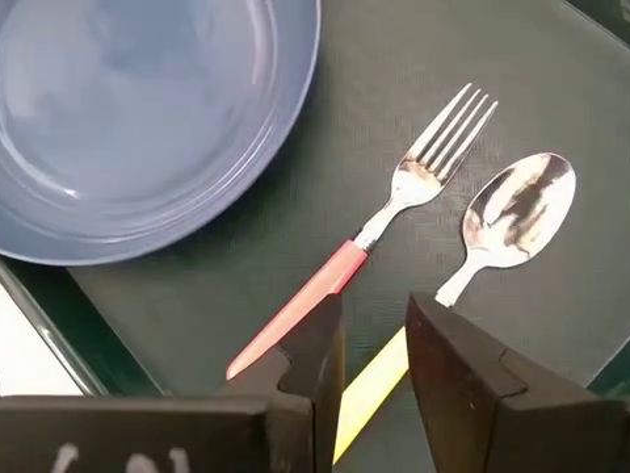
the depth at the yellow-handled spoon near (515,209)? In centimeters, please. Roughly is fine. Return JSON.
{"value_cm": 22}
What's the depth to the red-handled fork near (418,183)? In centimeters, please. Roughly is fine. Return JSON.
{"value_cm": 23}
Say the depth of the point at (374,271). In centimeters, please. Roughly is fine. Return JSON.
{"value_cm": 22}
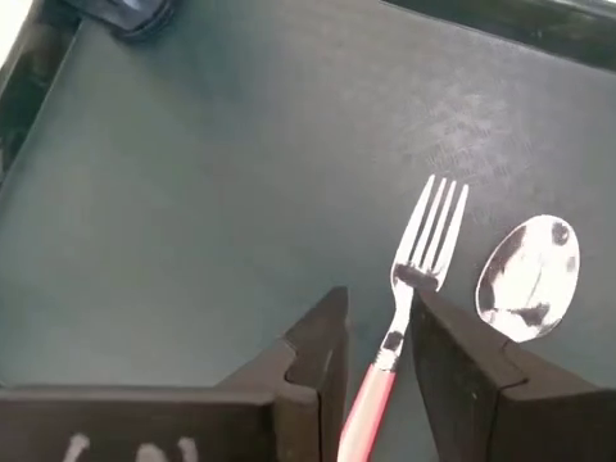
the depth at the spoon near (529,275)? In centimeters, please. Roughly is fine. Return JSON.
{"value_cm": 20}
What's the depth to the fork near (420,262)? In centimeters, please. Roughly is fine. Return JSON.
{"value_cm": 21}
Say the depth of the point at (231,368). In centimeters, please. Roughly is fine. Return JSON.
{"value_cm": 24}
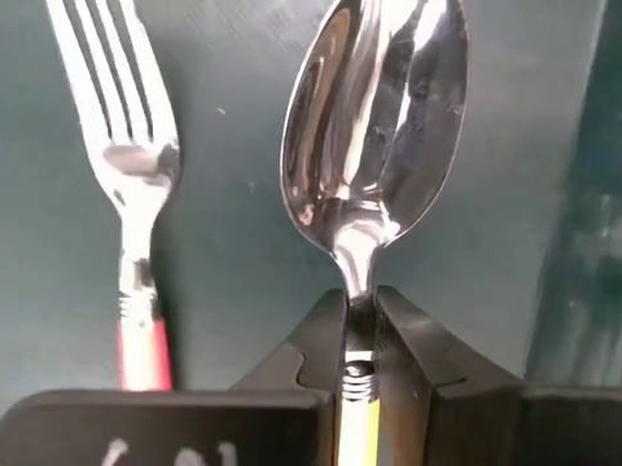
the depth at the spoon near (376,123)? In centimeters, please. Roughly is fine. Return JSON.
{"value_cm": 10}
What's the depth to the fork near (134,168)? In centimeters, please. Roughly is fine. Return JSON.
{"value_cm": 13}
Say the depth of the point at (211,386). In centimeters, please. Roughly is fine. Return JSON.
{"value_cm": 15}
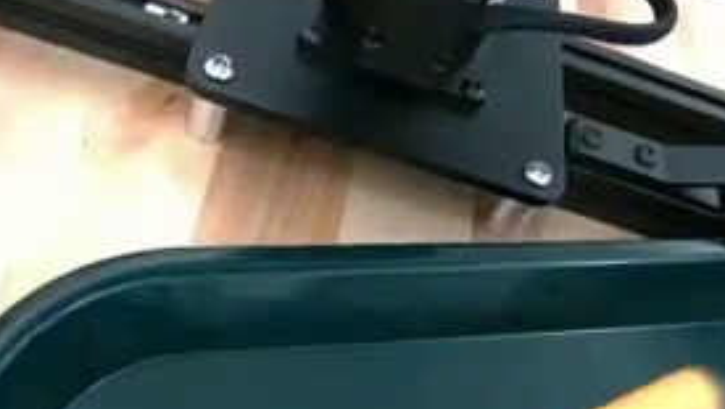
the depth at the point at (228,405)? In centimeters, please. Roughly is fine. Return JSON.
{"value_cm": 22}
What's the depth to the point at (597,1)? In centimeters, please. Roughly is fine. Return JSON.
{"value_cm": 41}
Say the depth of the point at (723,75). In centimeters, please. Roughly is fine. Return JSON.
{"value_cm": 41}
